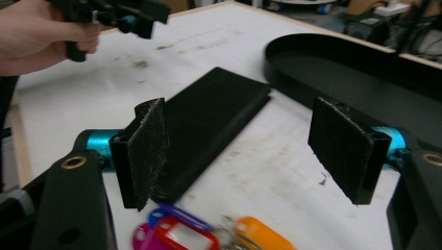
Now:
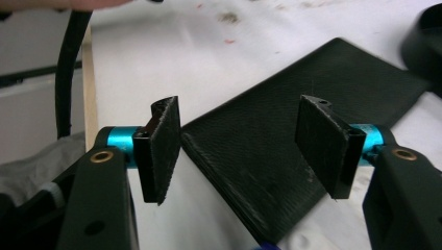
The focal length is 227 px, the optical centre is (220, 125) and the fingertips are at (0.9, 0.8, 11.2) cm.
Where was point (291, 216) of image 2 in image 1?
[186, 182]
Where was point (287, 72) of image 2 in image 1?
[184, 93]
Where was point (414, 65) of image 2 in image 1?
[271, 79]
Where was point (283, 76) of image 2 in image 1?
[182, 96]
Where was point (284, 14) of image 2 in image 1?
[184, 56]
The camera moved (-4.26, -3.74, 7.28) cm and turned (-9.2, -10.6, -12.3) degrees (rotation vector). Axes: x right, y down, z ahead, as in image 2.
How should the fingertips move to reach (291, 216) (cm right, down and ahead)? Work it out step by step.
Same point in image 1: (186, 182)
Lens distortion: small
Without the rotation = (186, 182) rotated by (9.2, 10.6, 12.3) degrees = (221, 140)
Shift in y = 140 - 216 = -76 px
Pixels from centre = 140 - 125 = 15 px
Depth = (focal length × move down - pixels from centre × move ahead) / shift = (227 × (-3.74) - 15 × 7.28) / (-76) = (-848.98 - 109.2) / (-76) = -958.18 / (-76) = 12.6 cm
Right of the camera = (x - centre x) × depth / focal length = (291 - 220) × 12.6 / 227 = 3.9 cm
Down from the camera = (y - centre y) × depth / focal length = (216 - 125) × 12.6 / 227 = 5.1 cm
From the fingertips = (right, down, depth) - fingertips = (3.9, 5.1, 12.6) - (0.9, 0.8, 11.2) = (3.0, 4.3, 1.4) cm
Between the fingers? no
